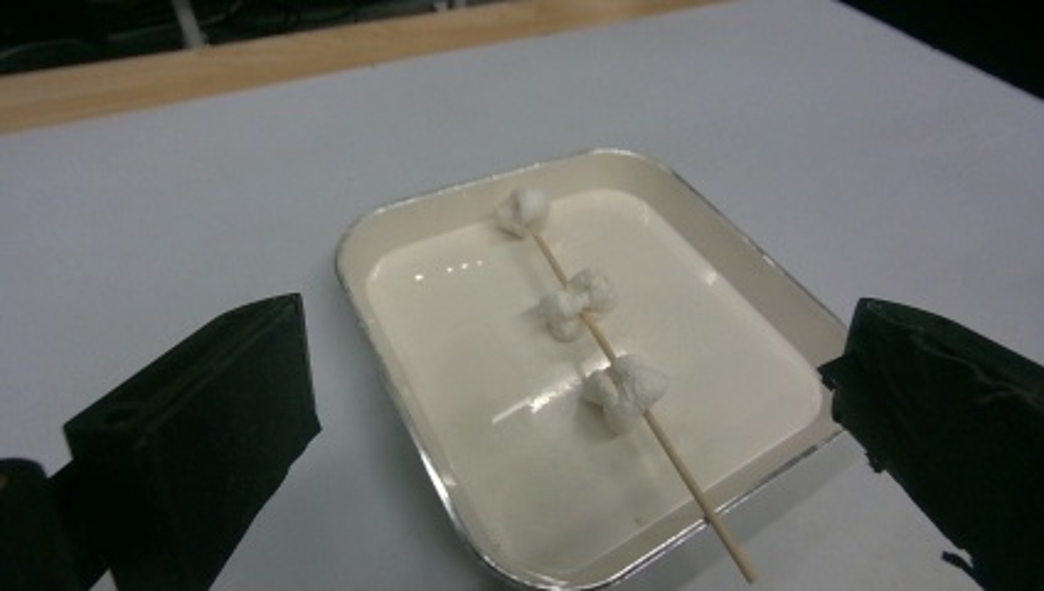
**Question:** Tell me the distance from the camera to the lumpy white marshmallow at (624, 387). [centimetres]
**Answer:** 17.7

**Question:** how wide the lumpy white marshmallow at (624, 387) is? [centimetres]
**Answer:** 2.0

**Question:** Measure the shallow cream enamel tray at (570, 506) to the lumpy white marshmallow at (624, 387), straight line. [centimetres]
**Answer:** 4.2

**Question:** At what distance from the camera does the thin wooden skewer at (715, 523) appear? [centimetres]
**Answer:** 14.7

